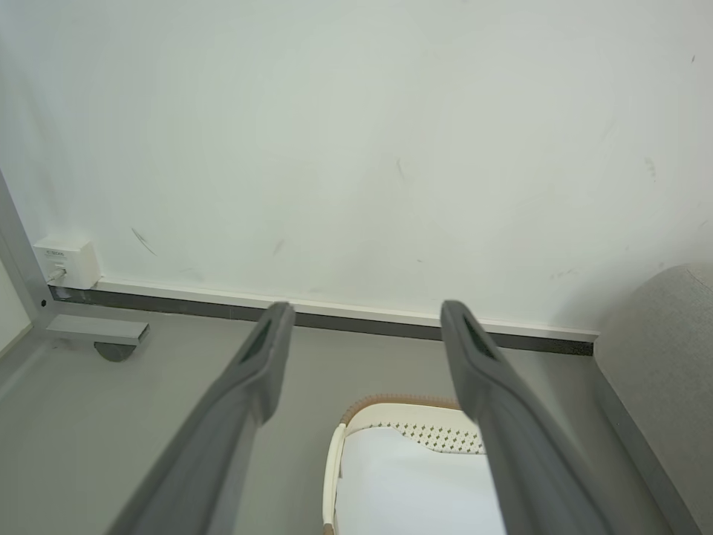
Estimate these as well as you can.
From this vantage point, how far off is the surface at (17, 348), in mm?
approx. 592 mm
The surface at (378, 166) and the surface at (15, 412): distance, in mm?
approx. 724 mm
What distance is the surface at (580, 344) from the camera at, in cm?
approx. 81.9 cm
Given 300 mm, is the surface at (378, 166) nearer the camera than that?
no
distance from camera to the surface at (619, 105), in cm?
approx. 56.4 cm
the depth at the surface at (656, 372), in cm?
approx. 52.9 cm
